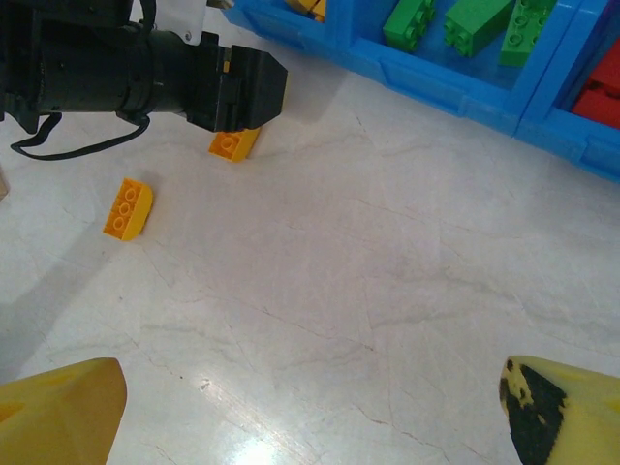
For grasp planning: is the width of the orange lego located at x=132, y=205 more than 60 millimeters? (yes/no)
No
Which way must the small green brick located at x=475, y=21 move to reach the orange lego located at x=132, y=205, left or right?
left
With the small green brick located at x=475, y=21 as the fixed target, is the orange lego located at x=132, y=205 moved down or up in the image?
up
